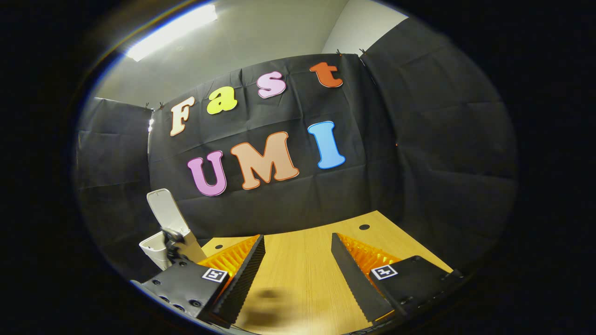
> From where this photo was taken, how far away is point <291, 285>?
0.407 meters
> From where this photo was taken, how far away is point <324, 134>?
0.852 meters
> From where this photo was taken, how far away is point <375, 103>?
0.834 meters
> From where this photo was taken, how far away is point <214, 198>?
0.893 meters
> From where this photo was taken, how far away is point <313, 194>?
0.883 meters
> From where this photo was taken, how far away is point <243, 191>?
0.887 meters
